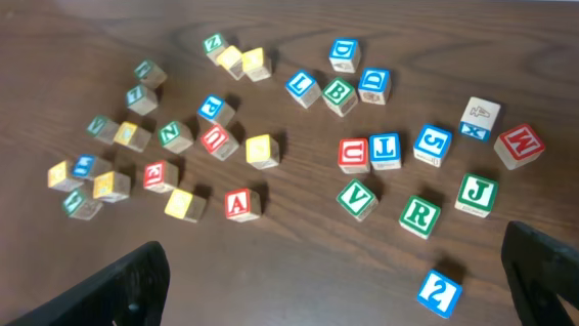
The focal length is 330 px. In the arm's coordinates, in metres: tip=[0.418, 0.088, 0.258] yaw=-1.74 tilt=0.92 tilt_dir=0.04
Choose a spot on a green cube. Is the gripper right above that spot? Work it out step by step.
Green cube: pixel (476, 198)
Spot straight below the gripper: (395, 291)
Gap right in the image ≈ 0.082 m
Gap up in the image ≈ 0.078 m
Image right, in the arm's axes = (cos(yaw), sin(yaw)) = (cos(-1.74), sin(-1.74)) = (-0.168, -0.986)
Image up, in the arm's axes = (-sin(yaw), cos(yaw)) = (0.986, -0.168)
Move = gap right * image right + gap up * image up = 0.082 * (-0.168, -0.986) + 0.078 * (0.986, -0.168) = (0.063, -0.094) m
Goal = tip + move = (0.418, 0.088) + (0.063, -0.094) = (0.481, -0.006) m
Distance to move = sqrt(0.063^2 + (-0.094)^2) = 0.113 m
Lined up (within 0.02 m)? 0.113 >= 0.02, so no
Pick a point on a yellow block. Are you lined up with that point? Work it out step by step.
Yellow block: pixel (180, 199)
Spot straight below the gripper: (395, 291)
Gap right in the image ≈ -0.243 m
Gap up in the image ≈ 0.099 m
Image right, in the arm's axes = (cos(yaw), sin(yaw)) = (cos(-1.74), sin(-1.74)) = (-0.168, -0.986)
Image up, in the arm's axes = (-sin(yaw), cos(yaw)) = (0.986, -0.168)
Move = gap right * image right + gap up * image up = -0.243 * (-0.168, -0.986) + 0.099 * (0.986, -0.168) = (0.138, 0.223) m
Goal = tip + move = (0.418, 0.088) + (0.138, 0.223) = (0.556, 0.311) m
Distance to move = sqrt(0.138^2 + 0.223^2) = 0.262 m
Lined up (within 0.02 m)? 0.262 >= 0.02, so no
